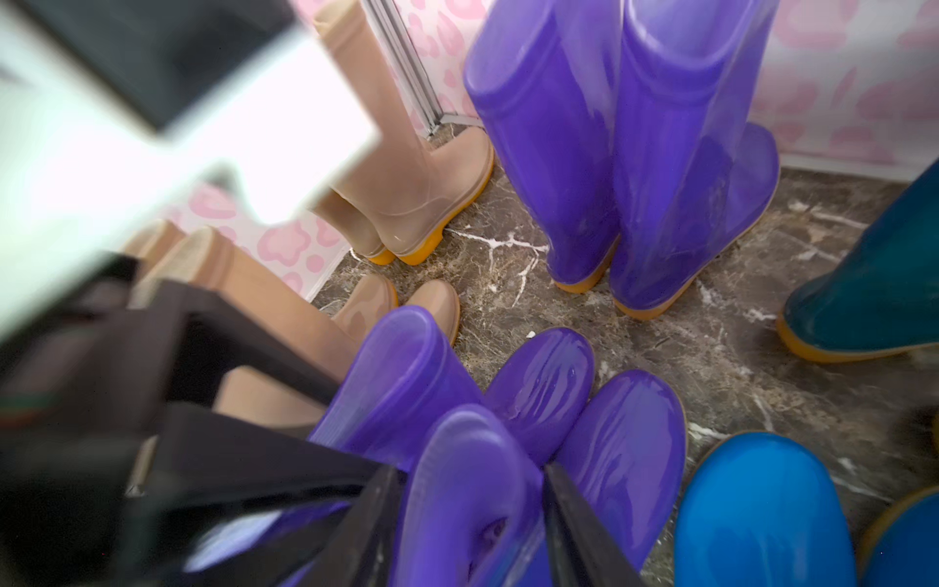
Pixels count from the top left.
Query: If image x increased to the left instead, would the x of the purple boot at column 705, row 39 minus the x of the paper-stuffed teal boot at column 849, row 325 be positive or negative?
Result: positive
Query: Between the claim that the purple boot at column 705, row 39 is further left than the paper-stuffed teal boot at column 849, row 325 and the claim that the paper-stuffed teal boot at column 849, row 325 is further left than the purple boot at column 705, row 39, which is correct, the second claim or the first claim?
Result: the first claim
